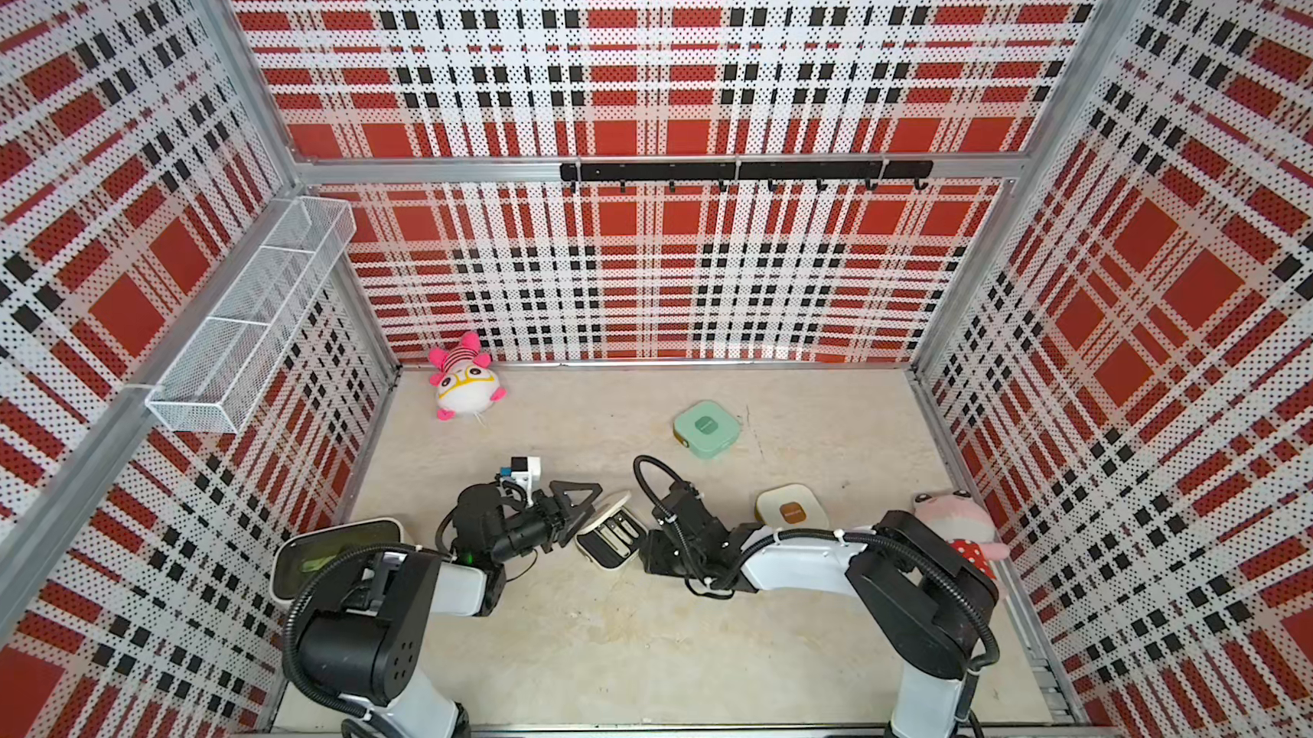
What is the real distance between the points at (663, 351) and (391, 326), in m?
0.591
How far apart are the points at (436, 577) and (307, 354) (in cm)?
65.5
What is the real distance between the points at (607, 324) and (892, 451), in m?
0.636
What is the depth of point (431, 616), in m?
0.525
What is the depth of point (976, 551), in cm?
88.6
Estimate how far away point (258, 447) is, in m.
0.845
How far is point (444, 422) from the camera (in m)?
1.109
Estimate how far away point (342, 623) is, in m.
0.482
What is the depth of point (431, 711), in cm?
60.7
